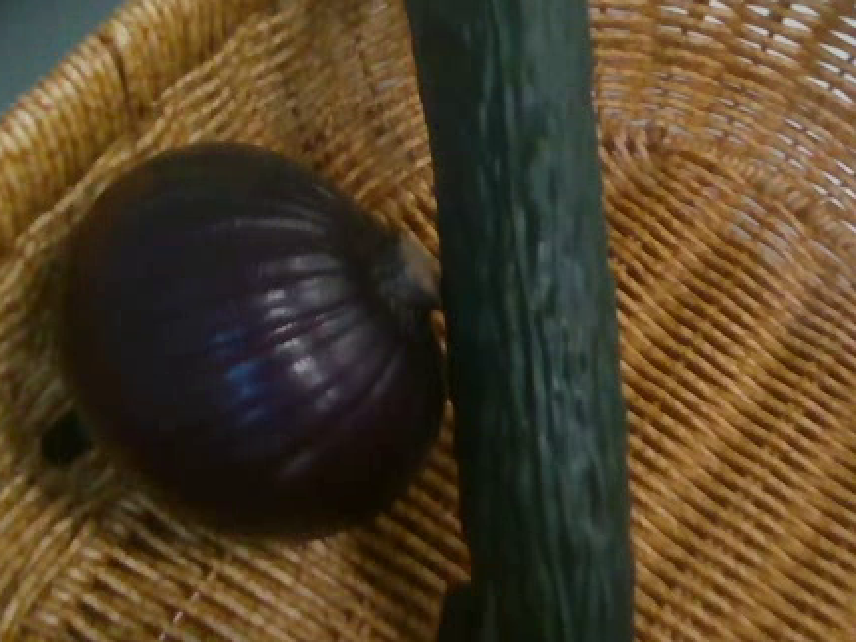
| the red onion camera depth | 21.9 cm |
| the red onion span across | 8.0 cm |
